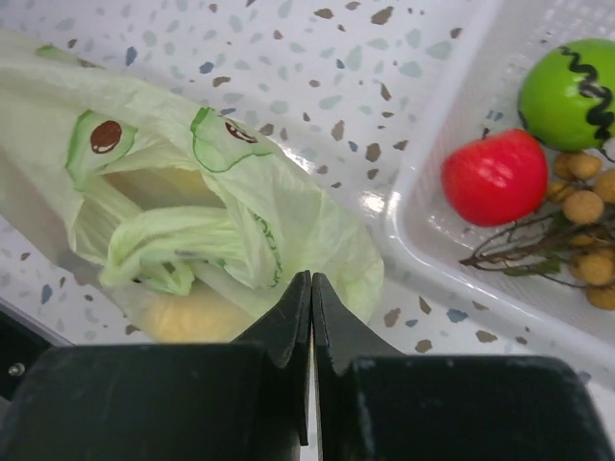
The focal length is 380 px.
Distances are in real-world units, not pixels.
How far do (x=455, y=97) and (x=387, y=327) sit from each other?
0.209m

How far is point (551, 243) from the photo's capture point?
0.954ft

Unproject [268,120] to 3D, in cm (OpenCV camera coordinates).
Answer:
(-4.7, -11.8, 38.3)

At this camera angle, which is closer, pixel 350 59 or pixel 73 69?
pixel 73 69

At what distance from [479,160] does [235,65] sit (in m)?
0.262

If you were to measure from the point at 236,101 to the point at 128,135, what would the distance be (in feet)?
0.600

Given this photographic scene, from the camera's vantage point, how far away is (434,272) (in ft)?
0.837

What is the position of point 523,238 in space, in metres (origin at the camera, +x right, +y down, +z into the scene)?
(0.168, 0.002, 0.303)

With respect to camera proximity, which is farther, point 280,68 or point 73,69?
point 280,68

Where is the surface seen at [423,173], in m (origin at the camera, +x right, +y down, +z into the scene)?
(0.076, -0.045, 0.267)

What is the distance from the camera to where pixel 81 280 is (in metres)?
0.400

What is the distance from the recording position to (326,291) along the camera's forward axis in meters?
0.119

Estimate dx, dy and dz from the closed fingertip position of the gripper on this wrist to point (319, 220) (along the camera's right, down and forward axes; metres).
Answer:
(0.004, -0.028, 0.084)

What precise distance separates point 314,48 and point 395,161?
0.468ft

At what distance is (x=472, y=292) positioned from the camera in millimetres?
252

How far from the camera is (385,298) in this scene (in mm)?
361

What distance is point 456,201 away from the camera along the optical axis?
30.0 centimetres

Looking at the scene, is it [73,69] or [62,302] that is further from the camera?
[62,302]

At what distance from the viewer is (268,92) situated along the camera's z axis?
1.262 feet

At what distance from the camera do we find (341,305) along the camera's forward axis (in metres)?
0.107

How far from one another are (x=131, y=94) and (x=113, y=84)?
1.3 cm

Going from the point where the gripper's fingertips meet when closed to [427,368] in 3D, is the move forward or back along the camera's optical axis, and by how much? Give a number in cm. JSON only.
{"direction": "back", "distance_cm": 11.7}

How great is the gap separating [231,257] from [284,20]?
0.284 m

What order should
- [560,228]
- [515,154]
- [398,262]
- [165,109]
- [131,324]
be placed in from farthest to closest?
[131,324] → [398,262] → [560,228] → [515,154] → [165,109]

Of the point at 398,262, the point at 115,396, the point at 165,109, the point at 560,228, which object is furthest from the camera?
the point at 398,262

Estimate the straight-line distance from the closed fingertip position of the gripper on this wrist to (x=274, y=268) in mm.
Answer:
80

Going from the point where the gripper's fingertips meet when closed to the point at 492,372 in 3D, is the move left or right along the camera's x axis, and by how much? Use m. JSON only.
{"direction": "right", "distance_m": 0.017}
